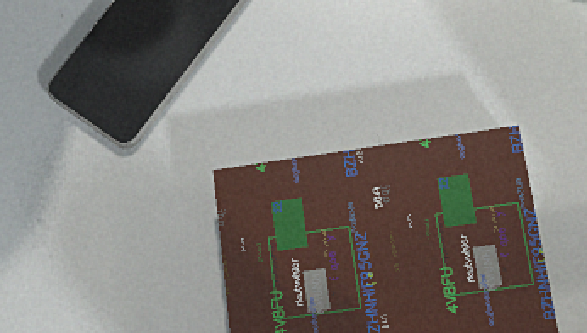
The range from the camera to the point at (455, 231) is 65.0 cm.
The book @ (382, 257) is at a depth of 65.0 cm.
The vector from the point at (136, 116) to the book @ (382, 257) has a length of 18.8 cm.
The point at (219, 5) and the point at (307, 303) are 21.2 cm apart.
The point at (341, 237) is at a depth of 65.5 cm.
